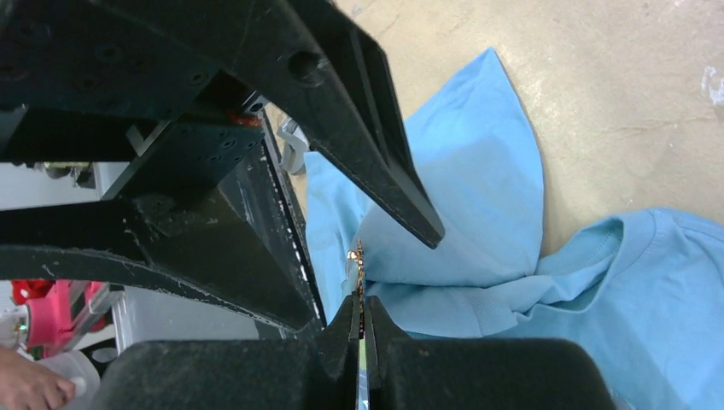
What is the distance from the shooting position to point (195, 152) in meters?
0.139

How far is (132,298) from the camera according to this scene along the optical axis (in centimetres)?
73.4

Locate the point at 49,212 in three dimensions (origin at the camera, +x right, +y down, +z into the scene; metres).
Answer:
(-0.097, 0.001, 0.111)

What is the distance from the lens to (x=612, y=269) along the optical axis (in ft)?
0.753

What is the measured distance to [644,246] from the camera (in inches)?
8.76

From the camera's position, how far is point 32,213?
10.7 cm

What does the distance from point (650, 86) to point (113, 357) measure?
1.111 m

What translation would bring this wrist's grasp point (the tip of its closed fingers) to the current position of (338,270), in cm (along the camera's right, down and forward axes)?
(-2.9, 2.8, 24.4)

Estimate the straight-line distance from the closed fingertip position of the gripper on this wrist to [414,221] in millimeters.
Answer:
41

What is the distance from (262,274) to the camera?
0.161 meters

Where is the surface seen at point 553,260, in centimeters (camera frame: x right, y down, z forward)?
(12.9, 3.6, 25.8)

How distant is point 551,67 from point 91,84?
0.293 m

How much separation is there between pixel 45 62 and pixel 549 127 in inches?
11.40

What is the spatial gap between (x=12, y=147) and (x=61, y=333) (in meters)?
1.049

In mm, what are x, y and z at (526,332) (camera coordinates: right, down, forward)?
(114, 89, 267)

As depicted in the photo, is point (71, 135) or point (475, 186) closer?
point (71, 135)

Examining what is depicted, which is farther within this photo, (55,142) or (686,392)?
(686,392)

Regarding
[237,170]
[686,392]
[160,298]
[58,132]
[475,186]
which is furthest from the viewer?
[160,298]

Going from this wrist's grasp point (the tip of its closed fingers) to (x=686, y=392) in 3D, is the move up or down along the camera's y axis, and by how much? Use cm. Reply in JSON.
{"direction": "down", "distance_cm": 7.3}

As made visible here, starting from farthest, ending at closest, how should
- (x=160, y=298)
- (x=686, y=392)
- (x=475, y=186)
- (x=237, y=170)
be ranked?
1. (x=160, y=298)
2. (x=237, y=170)
3. (x=475, y=186)
4. (x=686, y=392)

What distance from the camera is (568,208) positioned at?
26.8 centimetres

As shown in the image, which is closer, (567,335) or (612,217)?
(612,217)

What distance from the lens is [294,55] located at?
8.4cm

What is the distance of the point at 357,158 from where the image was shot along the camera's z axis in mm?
109

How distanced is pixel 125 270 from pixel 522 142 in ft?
0.873

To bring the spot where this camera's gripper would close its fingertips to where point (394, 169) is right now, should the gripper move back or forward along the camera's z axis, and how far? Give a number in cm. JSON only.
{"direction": "back", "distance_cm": 2.1}

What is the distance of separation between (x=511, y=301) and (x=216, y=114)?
196mm
